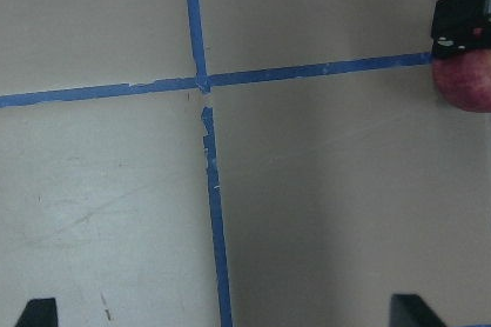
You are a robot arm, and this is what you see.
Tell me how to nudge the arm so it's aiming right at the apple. 206 millimetres right, then 53 millimetres up.
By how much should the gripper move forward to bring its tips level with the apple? 251 millimetres.
